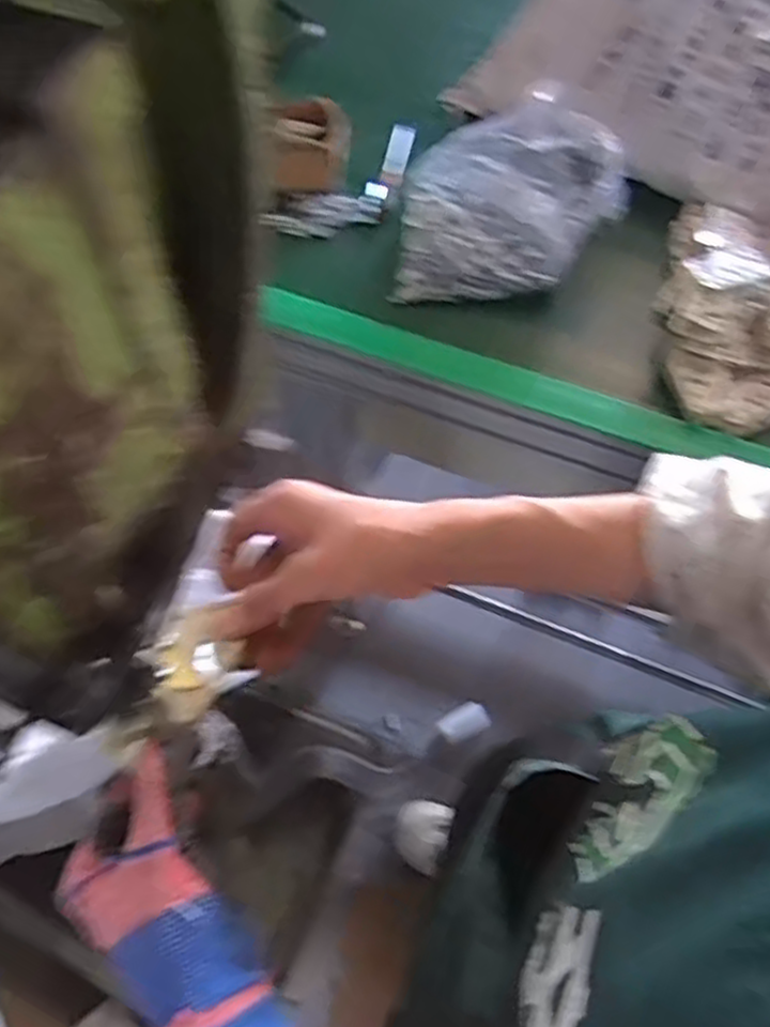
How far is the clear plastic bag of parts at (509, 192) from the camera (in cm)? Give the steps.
Edge pixels: (402, 192), (629, 192)
Real size ≈ 23.6 cm
Apparent size = 629 − 402 = 227 px
Focal length ≈ 800 px
Depth = focal length × real size ÷ apparent size = 800 × 23.6 ÷ 227 = 83.2 cm
